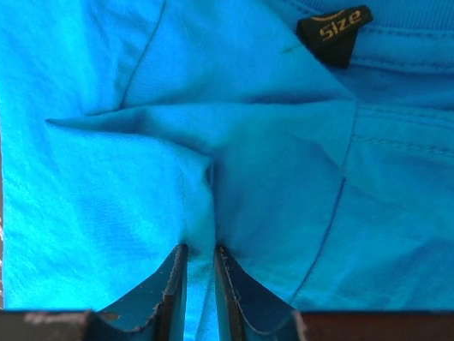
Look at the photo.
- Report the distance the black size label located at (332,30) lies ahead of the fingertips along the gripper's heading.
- Looks like 21 mm.
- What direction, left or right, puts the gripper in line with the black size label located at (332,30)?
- Right, I think.
